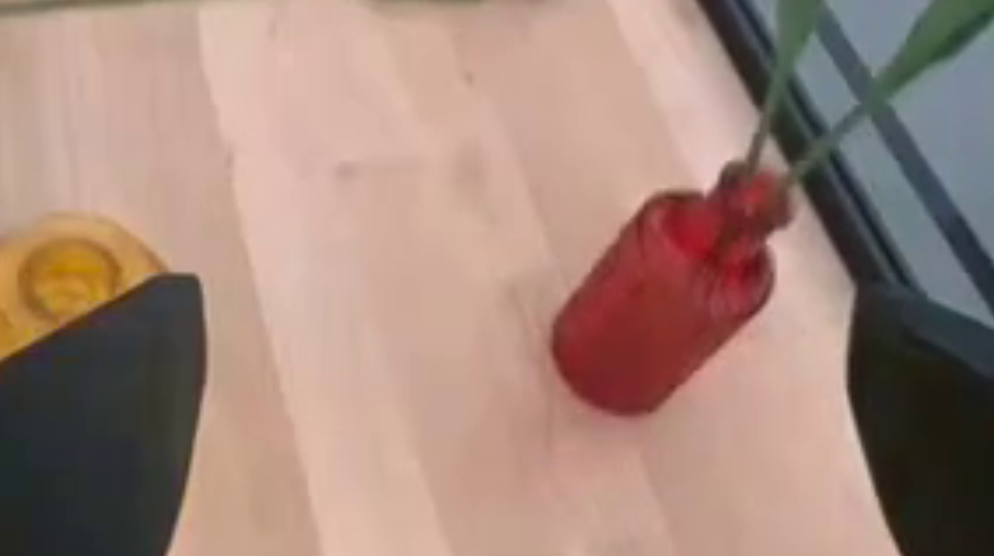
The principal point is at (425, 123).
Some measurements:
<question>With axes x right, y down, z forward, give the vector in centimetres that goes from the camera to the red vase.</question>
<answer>9.1, 6.0, 41.7</answer>
